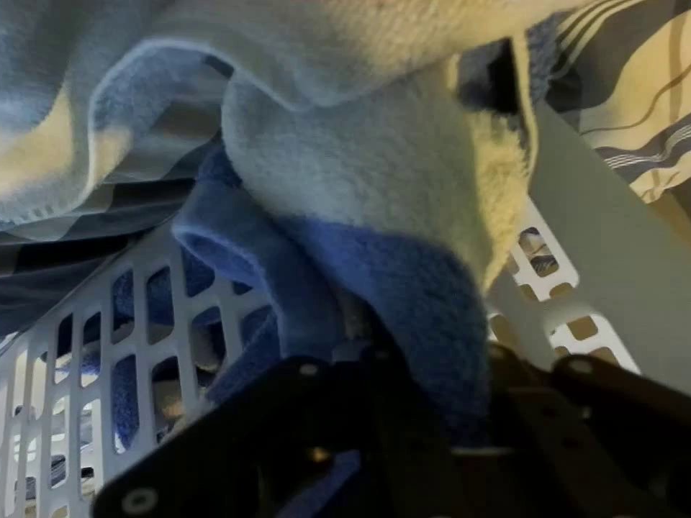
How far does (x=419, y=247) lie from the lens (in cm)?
11.6

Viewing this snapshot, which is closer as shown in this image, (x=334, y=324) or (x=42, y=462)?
(x=334, y=324)

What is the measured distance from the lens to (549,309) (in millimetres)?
215

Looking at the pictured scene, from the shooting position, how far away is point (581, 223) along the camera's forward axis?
0.768ft

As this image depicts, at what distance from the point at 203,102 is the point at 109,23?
8.6 cm

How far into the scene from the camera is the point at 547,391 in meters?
0.11

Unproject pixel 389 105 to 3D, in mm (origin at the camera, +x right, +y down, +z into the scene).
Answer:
(9, -33, 115)

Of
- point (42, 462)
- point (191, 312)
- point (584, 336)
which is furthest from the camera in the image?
point (42, 462)

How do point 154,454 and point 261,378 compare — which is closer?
point 154,454

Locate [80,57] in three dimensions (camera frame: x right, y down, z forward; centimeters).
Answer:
(-7.8, -6.0, 15.2)

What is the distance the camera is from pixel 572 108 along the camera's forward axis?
330 millimetres

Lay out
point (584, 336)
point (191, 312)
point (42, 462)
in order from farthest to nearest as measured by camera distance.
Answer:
point (42, 462)
point (191, 312)
point (584, 336)

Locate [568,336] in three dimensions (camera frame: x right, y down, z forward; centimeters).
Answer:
(8.6, 3.0, 20.9)

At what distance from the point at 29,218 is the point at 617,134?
1.339 feet

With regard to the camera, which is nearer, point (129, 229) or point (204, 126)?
point (204, 126)

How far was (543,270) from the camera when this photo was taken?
0.22m

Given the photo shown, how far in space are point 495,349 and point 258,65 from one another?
0.09m

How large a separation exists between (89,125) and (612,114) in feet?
1.11

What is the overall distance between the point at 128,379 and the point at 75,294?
90 mm

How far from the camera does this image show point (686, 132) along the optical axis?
503 mm

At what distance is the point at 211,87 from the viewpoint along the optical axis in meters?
0.22

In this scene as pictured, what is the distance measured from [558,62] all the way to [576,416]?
0.24m

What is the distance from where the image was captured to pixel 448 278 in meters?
0.12
